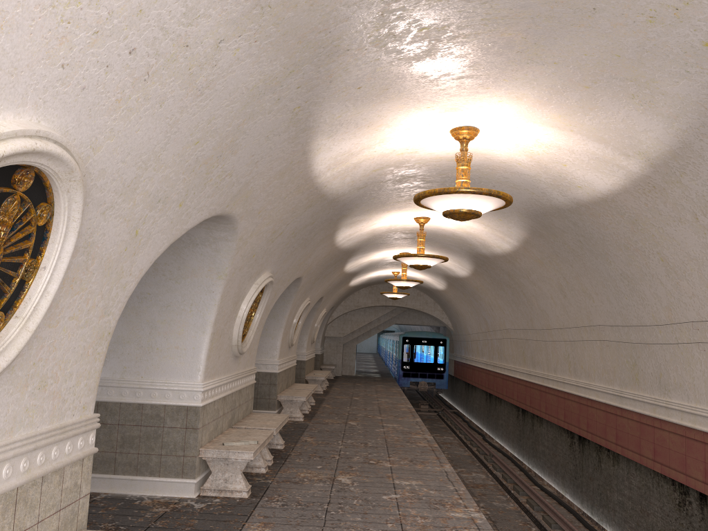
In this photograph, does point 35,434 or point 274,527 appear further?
point 274,527

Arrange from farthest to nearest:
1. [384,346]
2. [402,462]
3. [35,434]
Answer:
[384,346] > [402,462] > [35,434]

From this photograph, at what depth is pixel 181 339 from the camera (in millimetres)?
6834

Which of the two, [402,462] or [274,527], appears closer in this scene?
[274,527]

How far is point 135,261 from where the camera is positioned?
414 cm

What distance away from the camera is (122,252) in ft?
12.8

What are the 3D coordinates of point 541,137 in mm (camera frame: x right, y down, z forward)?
(1900, -1303, 6229)

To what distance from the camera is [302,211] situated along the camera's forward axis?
295 inches

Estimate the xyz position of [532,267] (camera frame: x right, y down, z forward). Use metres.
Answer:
(3.24, 0.04, 11.12)

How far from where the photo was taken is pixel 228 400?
8.16m

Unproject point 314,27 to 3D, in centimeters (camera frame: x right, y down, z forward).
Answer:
(-23, -141, 362)

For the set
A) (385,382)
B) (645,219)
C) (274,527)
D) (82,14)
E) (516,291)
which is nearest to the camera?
(82,14)

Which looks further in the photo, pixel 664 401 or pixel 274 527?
pixel 664 401

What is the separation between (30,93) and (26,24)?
313 millimetres

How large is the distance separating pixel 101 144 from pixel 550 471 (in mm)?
11858

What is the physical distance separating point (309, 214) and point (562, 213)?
3327 millimetres

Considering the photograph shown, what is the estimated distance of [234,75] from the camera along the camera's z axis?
3.57 metres

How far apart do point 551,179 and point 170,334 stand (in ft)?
15.6

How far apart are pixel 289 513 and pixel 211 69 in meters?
4.62

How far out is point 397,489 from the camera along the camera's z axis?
24.4 ft

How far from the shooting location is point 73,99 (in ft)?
8.63

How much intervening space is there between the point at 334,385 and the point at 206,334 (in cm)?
1542

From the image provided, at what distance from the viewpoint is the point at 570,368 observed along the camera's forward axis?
441 inches
